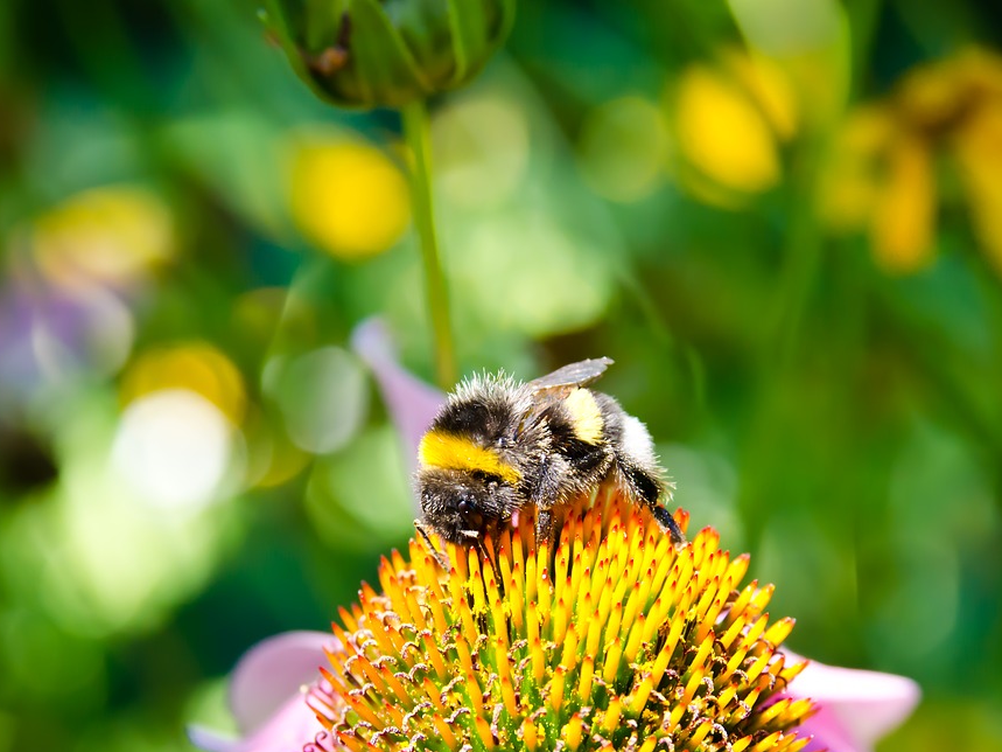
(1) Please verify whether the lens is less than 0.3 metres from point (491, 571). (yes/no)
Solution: yes
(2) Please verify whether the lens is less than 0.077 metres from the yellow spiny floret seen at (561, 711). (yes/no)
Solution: no
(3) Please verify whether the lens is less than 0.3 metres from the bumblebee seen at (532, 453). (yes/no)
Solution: yes
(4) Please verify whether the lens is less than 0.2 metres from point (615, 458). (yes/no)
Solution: yes
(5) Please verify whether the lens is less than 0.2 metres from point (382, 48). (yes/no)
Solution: yes
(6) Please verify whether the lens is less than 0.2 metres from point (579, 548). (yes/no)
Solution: yes
